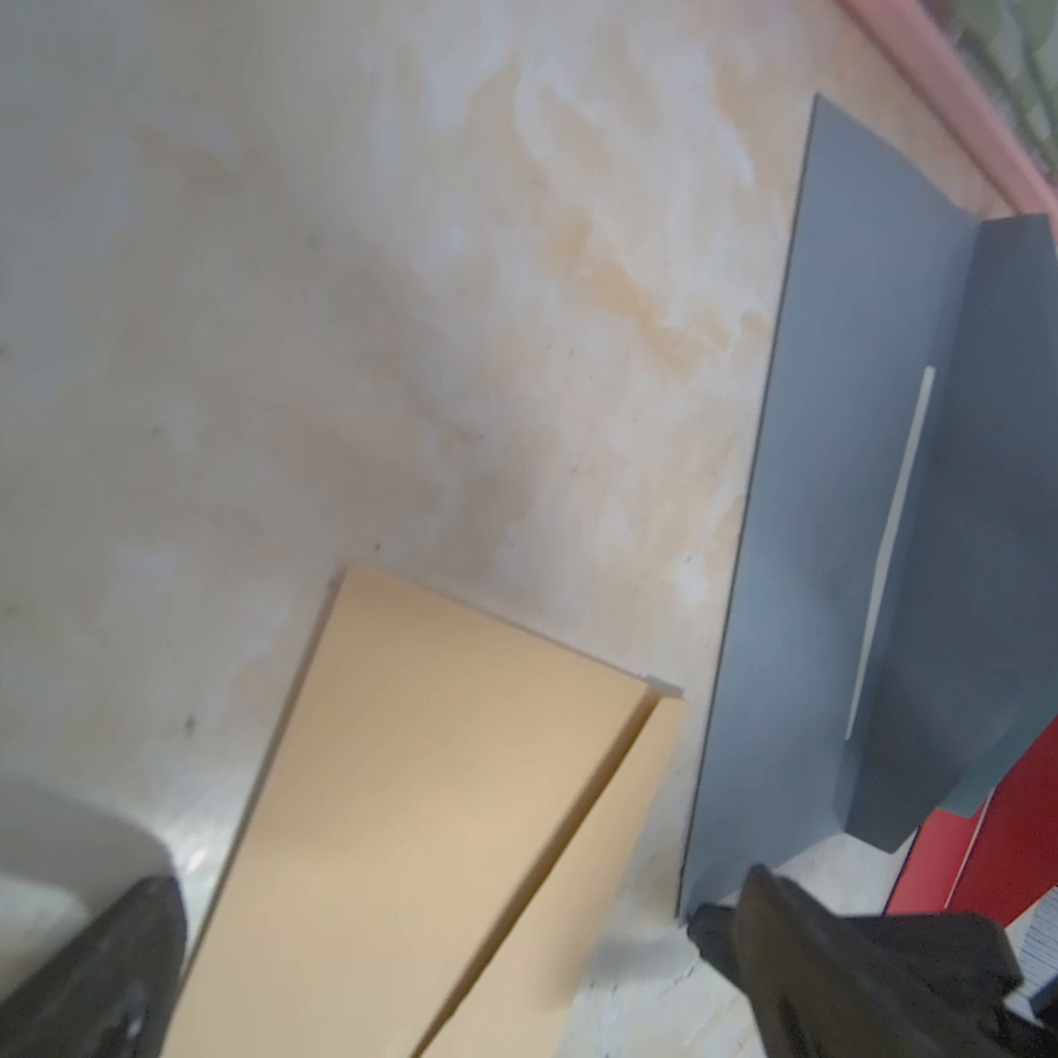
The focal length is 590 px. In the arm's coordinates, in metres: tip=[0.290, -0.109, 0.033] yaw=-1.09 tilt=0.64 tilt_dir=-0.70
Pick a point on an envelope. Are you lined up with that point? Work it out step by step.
Envelope: at (469, 758)
Where the gripper would land if it went straight down: (377, 814)
Gap right in the picture ≈ 0.022 m
Gap up in the picture ≈ 0.005 m
Picture right, in the arm's axes = (cos(yaw), sin(yaw)) = (cos(-1.09), sin(-1.09)) = (0.462, -0.887)
Picture up, in the arm's axes = (-sin(yaw), cos(yaw)) = (0.887, 0.462)
Move = gap right * picture right + gap up * picture up = 0.022 * (0.462, -0.887) + 0.005 * (0.887, 0.462) = (0.015, -0.017) m
Goal = tip + move = (0.290, -0.109) + (0.015, -0.017) = (0.305, -0.126) m
Distance to move = sqrt(0.015^2 + (-0.017)^2) = 0.023 m
Lined up (within 0.02 m)? 0.023 >= 0.02, so no
